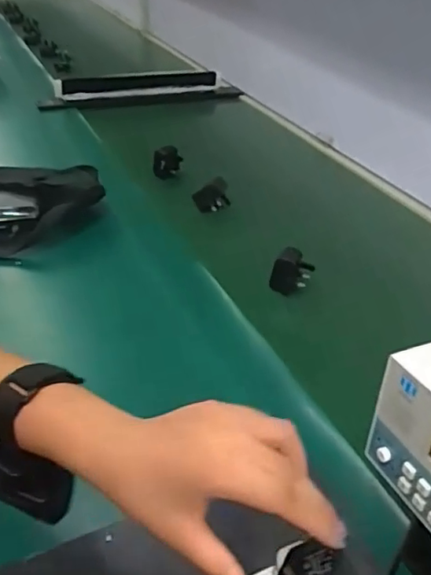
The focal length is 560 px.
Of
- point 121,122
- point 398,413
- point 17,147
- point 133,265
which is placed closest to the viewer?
point 398,413

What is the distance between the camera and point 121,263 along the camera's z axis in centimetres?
73.4

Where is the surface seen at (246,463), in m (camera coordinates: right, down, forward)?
(0.017, 0.097, 0.314)

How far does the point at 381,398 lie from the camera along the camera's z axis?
14.06 inches

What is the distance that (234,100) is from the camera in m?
1.363

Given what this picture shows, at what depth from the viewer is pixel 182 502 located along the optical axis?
306mm

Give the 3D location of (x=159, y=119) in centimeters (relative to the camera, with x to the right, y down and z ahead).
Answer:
(-13.4, -40.2, 131.1)

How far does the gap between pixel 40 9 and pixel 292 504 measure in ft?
9.066

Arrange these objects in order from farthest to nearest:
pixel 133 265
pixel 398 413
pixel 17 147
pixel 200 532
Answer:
1. pixel 17 147
2. pixel 133 265
3. pixel 398 413
4. pixel 200 532

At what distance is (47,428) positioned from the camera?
34.7 centimetres

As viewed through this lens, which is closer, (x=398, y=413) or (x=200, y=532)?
(x=200, y=532)

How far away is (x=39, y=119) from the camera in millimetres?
1188

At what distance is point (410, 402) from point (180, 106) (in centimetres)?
113.7

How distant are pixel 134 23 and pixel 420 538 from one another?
191.6 cm

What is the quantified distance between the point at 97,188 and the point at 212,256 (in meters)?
0.352

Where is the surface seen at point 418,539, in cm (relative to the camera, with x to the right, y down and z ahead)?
(23.0, 28.6, 65.1)

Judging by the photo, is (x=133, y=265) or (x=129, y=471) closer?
(x=129, y=471)

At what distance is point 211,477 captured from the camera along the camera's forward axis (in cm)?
30.6

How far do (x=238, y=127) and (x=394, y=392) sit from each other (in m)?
1.096

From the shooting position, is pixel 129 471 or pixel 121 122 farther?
pixel 121 122

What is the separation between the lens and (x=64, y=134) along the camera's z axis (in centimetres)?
113.8

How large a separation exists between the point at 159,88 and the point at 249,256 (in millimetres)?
508

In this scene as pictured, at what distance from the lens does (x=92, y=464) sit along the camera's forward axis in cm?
33.1
